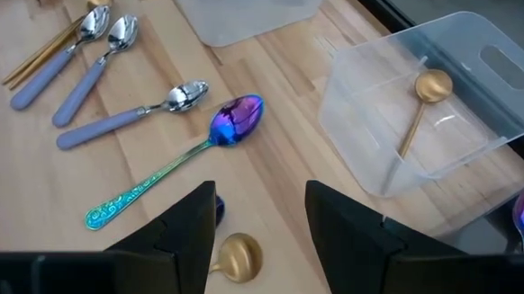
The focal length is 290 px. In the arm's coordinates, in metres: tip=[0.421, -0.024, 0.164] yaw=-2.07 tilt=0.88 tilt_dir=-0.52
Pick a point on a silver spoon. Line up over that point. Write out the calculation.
Silver spoon: pixel (186, 94)
Spot straight below the gripper: (245, 253)
Error right in the image ≈ -0.062 m
Error up in the image ≈ 0.162 m
Image right, in the arm's axes = (cos(yaw), sin(yaw)) = (cos(-2.07), sin(-2.07)) = (-0.479, -0.878)
Image up, in the arm's axes = (-sin(yaw), cos(yaw)) = (0.878, -0.479)
Move = error right × image right + error up × image up = -0.062 × (-0.479, -0.878) + 0.162 × (0.878, -0.479) = (0.172, -0.023) m
Target = tip + move = (0.421, -0.024) + (0.172, -0.023) = (0.593, -0.047) m
Distance to move = √(0.172² + (-0.023)²) = 0.174 m
Lined up already (within 0.02 m)? 0.174 ≥ 0.02, so no
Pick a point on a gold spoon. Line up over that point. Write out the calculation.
Gold spoon: pixel (240, 257)
Spot straight below the gripper: (245, 253)
Error right in the image ≈ -0.004 m
Error up in the image ≈ -0.003 m
Image right, in the arm's axes = (cos(yaw), sin(yaw)) = (cos(-2.07), sin(-2.07)) = (-0.479, -0.878)
Image up, in the arm's axes = (-sin(yaw), cos(yaw)) = (0.878, -0.479)
Move = error right × image right + error up × image up = -0.004 × (-0.479, -0.878) + (-0.003) × (0.878, -0.479) = (-0.001, 0.005) m
Target = tip + move = (0.421, -0.024) + (-0.001, 0.005) = (0.420, -0.019) m
Distance to move = √((-0.001)² + 0.005²) = 0.005 m
Lined up already (within 0.02 m)? 0.005 < 0.02, so yes
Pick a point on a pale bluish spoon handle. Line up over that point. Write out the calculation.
Pale bluish spoon handle: pixel (106, 211)
Spot straight below the gripper: (245, 253)
Error right in the image ≈ -0.126 m
Error up in the image ≈ 0.036 m
Image right, in the arm's axes = (cos(yaw), sin(yaw)) = (cos(-2.07), sin(-2.07)) = (-0.479, -0.878)
Image up, in the arm's axes = (-sin(yaw), cos(yaw)) = (0.878, -0.479)
Move = error right × image right + error up × image up = -0.126 × (-0.479, -0.878) + 0.036 × (0.878, -0.479) = (0.092, 0.093) m
Target = tip + move = (0.421, -0.024) + (0.092, 0.093) = (0.513, 0.069) m
Distance to move = √(0.092² + 0.093²) = 0.131 m
Lined up already (within 0.02 m)? 0.131 ≥ 0.02, so no
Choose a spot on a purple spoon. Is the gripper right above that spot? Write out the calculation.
Purple spoon: pixel (236, 120)
Spot straight below the gripper: (245, 253)
Error right in the image ≈ -0.009 m
Error up in the image ≈ 0.126 m
Image right, in the arm's axes = (cos(yaw), sin(yaw)) = (cos(-2.07), sin(-2.07)) = (-0.479, -0.878)
Image up, in the arm's axes = (-sin(yaw), cos(yaw)) = (0.878, -0.479)
Move = error right × image right + error up × image up = -0.009 × (-0.479, -0.878) + 0.126 × (0.878, -0.479) = (0.115, -0.052) m
Target = tip + move = (0.421, -0.024) + (0.115, -0.052) = (0.536, -0.076) m
Distance to move = √(0.115² + (-0.052)²) = 0.126 m
Lined up (within 0.02 m)? 0.126 ≥ 0.02, so no
